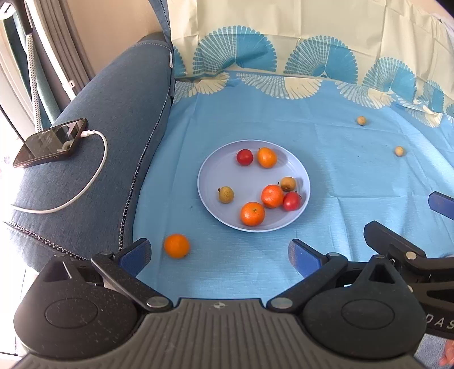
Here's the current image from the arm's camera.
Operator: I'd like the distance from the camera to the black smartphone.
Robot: 23.8 cm.
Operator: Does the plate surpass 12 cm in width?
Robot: Yes.
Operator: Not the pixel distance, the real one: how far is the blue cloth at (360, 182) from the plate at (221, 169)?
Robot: 28.6 cm.
